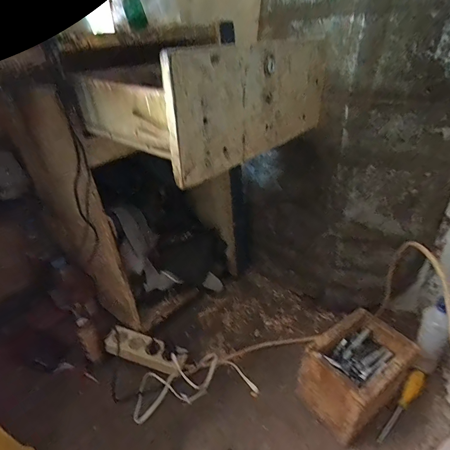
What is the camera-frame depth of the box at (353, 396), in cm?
66.3
